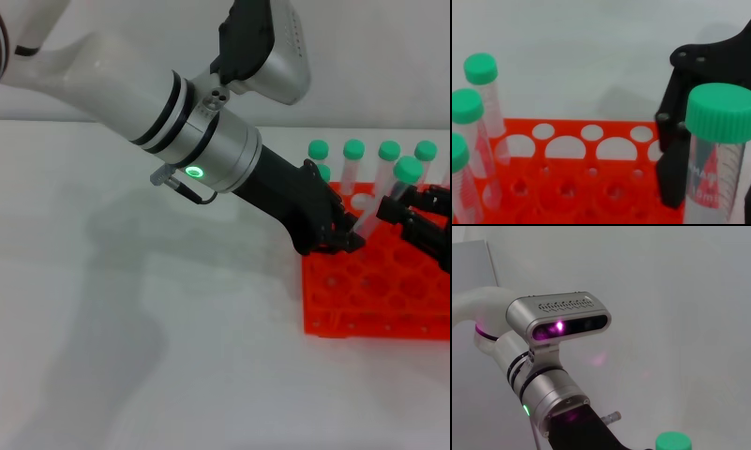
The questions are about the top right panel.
Q: Can you measure the spot at x=543, y=12 to the rack at x=617, y=130 (centimeters)? Round it. Just the number.
A: 26
Q: So how far away from us is the rack at x=617, y=130 in this picture (centimeters)? Round it. Just the number.
A: 35
Q: Between the spot at x=551, y=1 and the spot at x=466, y=11, what's the distance (centimeters)? Round it. Just the number.
A: 11
Q: Q: distance between the spot at x=558, y=26 and the spot at x=492, y=7 (centimeters)? Round it. Just the number.
A: 9
Q: How far is the spot at x=466, y=11 from where the picture was taken (centimeters)? Round it. Just the number.
A: 56
Q: Please determine how far apart the spot at x=485, y=62 and the spot at x=663, y=50 are. Use centimeters. Round it. Just the number.
A: 25
